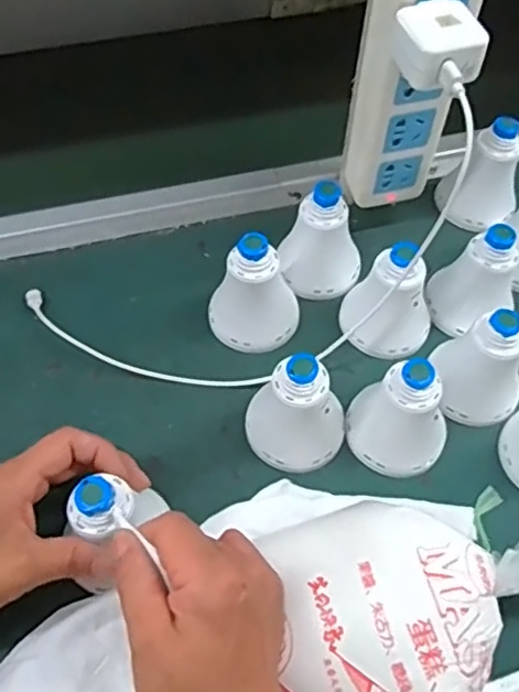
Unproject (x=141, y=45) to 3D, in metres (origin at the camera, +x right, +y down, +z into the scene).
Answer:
(-0.119, -0.305, 0.668)

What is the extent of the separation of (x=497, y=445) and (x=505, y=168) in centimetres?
21.6

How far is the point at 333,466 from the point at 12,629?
8.21 inches

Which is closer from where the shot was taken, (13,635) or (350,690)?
(350,690)

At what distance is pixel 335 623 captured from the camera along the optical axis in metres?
0.331

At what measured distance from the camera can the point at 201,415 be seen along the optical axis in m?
0.455

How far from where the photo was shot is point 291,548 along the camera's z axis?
0.363 metres

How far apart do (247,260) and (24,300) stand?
0.177 m

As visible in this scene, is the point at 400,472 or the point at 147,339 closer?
the point at 400,472

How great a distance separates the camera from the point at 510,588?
0.356m

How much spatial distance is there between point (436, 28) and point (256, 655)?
32.2 centimetres

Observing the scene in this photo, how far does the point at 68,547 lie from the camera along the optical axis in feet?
1.151

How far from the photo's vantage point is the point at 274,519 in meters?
0.390

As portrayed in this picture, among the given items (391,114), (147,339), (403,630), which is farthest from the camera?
(147,339)

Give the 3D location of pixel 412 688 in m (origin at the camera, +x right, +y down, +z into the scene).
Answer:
(0.071, 0.157, 0.317)

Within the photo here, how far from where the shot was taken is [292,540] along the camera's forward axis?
36.8cm

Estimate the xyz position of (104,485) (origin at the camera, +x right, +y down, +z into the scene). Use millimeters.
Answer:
(-79, 71, 350)

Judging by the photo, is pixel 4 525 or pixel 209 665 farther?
pixel 4 525

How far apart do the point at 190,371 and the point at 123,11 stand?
1.310 feet

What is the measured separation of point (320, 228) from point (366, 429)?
14.0 cm

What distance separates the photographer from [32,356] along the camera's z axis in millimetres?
474

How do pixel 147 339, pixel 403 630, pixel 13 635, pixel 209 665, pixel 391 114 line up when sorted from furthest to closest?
pixel 147 339 → pixel 391 114 → pixel 13 635 → pixel 403 630 → pixel 209 665

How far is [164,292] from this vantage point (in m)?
0.507
